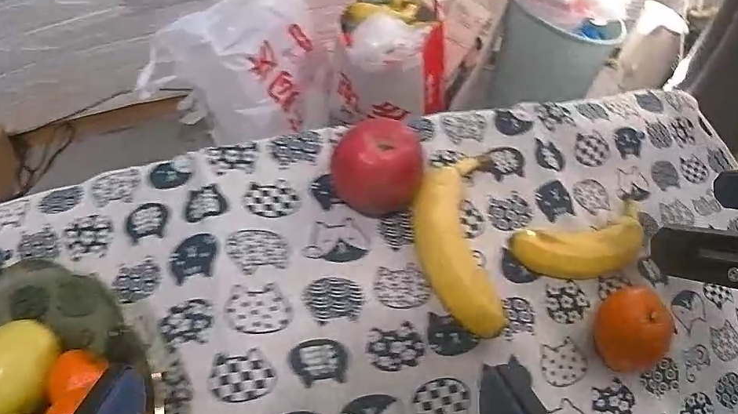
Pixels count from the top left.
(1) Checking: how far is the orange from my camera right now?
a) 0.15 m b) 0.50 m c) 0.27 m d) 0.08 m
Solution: c
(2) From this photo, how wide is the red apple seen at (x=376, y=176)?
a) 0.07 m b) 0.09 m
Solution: a
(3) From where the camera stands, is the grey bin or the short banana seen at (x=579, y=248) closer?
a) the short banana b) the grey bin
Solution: a
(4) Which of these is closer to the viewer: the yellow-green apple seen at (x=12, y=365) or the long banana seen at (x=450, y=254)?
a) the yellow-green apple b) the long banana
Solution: a
